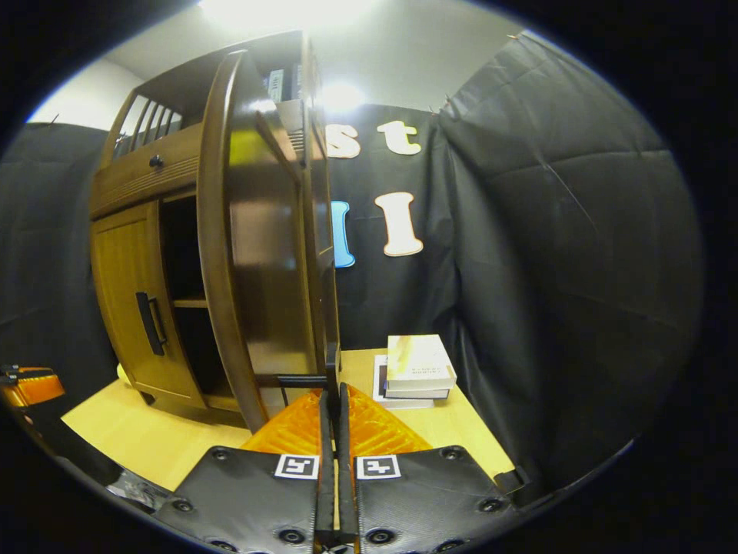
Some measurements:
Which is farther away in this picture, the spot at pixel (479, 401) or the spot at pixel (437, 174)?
The spot at pixel (437, 174) is more distant.
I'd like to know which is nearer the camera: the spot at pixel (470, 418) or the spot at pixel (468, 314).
The spot at pixel (470, 418) is in front.
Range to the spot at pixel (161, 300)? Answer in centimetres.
Around 34.8cm.
